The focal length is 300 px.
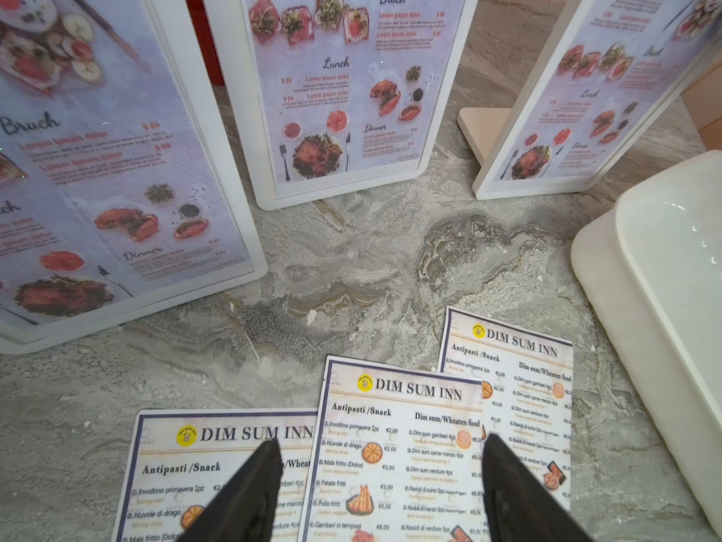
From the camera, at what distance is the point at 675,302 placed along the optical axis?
326mm

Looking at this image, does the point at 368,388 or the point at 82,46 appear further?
the point at 368,388

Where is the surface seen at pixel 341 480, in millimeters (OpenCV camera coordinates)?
(-14, 145, 224)

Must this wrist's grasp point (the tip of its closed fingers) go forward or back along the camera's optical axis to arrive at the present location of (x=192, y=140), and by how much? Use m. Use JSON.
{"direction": "forward", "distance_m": 0.055}

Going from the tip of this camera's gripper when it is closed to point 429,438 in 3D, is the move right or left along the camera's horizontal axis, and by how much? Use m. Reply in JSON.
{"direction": "right", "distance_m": 0.050}

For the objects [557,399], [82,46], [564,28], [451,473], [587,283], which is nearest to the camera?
[82,46]

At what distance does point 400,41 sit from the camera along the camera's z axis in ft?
0.658

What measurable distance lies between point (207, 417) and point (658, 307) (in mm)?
361

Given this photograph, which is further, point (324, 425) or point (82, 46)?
point (324, 425)

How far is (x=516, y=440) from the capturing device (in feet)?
0.839

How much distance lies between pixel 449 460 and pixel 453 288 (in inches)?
5.39

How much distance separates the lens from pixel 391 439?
0.778ft

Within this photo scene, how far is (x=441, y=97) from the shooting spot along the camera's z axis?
245mm

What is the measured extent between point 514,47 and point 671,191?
258 millimetres

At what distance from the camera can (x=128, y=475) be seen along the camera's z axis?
206 mm

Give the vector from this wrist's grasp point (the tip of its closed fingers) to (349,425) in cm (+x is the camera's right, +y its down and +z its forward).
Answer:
(-1.5, 6.0, 14.1)

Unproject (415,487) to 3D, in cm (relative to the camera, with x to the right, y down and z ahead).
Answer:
(4.3, 15.8, 23.1)

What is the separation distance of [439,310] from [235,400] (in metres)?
0.180

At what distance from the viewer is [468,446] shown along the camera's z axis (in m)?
0.245

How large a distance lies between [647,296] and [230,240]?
0.328 meters

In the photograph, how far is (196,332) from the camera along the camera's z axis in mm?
237

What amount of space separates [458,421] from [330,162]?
229mm

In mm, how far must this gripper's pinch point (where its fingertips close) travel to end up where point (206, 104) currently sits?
148

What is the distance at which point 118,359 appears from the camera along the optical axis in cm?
22.3

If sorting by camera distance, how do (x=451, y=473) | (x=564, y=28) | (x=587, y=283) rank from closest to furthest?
(x=564, y=28) → (x=451, y=473) → (x=587, y=283)

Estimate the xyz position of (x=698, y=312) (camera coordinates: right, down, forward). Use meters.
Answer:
(0.397, 0.046, 0.328)

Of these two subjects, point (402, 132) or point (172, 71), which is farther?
point (402, 132)
